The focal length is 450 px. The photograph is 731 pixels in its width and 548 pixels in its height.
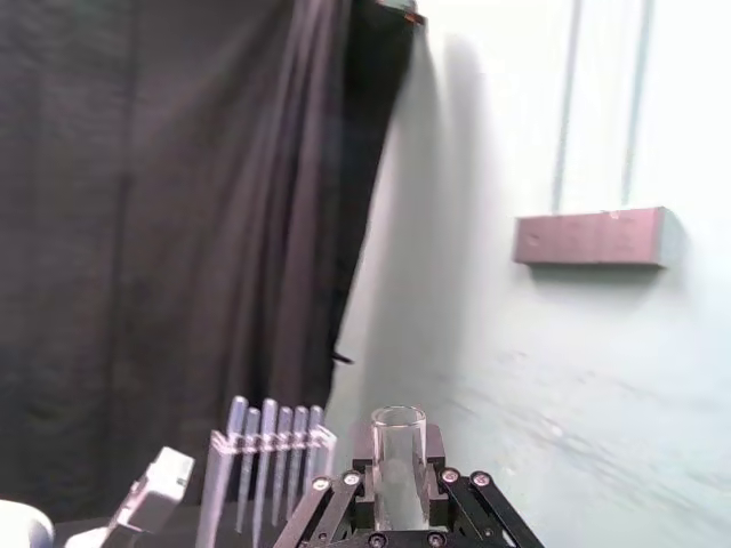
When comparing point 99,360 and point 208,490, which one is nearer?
point 208,490

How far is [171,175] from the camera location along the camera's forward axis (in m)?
1.173

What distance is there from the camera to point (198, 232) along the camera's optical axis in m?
1.192

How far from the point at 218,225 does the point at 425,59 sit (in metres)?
0.817

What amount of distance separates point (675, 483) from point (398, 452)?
670mm

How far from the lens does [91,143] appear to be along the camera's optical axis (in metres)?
1.115

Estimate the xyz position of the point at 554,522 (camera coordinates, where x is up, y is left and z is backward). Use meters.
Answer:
(-0.417, -0.319, -0.771)

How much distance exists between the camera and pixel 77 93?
1109 millimetres

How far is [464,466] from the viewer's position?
0.976 m

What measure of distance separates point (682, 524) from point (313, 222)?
2.683 feet

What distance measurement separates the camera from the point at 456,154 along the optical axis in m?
1.189

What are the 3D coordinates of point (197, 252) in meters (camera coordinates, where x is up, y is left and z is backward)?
(0.075, 0.458, -1.190)

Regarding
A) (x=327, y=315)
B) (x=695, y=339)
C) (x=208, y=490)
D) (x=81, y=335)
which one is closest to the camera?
(x=208, y=490)

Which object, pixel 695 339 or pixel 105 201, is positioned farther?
pixel 105 201

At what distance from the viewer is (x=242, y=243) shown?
1.168 meters

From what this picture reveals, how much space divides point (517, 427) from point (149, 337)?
2.999ft

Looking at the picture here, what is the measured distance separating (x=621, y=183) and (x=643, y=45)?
0.814ft

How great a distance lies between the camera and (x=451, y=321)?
109.3 cm

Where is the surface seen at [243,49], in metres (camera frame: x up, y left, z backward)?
(0.639, 0.347, -1.230)

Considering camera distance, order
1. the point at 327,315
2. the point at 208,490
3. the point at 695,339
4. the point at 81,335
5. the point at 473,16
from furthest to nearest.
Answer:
the point at 473,16 → the point at 81,335 → the point at 327,315 → the point at 695,339 → the point at 208,490

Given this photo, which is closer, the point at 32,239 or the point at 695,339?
the point at 695,339

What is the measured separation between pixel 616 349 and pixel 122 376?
111.1 cm

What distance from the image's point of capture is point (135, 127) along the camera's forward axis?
3.754 ft
